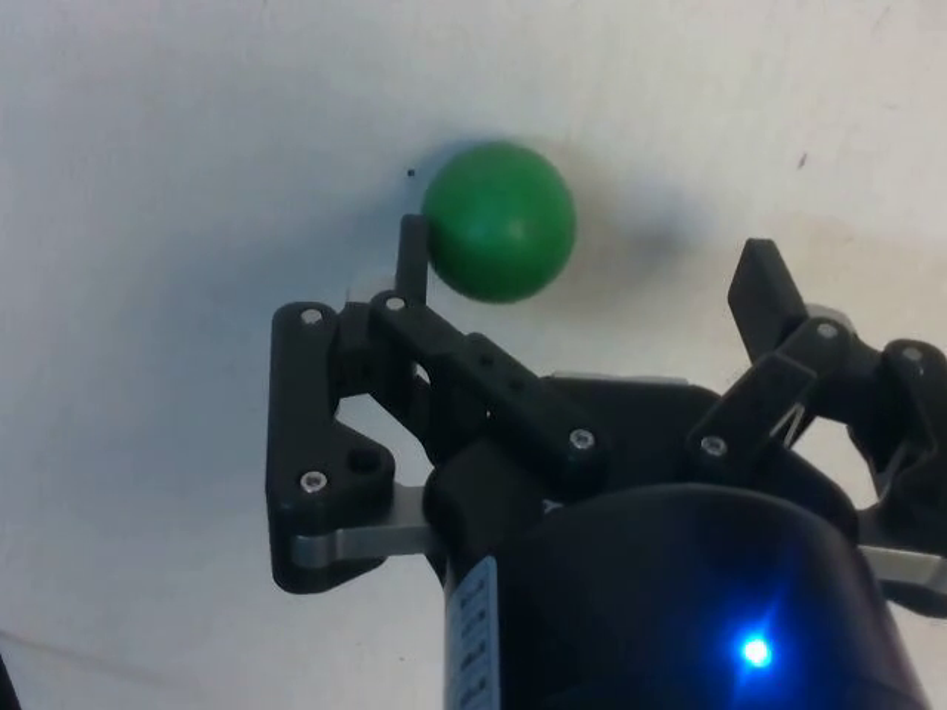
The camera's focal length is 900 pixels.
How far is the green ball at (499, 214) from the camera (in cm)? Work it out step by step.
True size ≈ 4.3 cm
Endpoints: (485, 142), (516, 301)
Apparent size = sqrt((516 - 485)^2 + (301 - 142)^2) = 162 px
Depth = focal length * true size / apparent size = 900 * 4.3 / 162 = 23.9 cm
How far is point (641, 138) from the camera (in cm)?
25.8
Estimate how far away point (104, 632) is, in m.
0.442
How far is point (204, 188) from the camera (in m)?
0.271
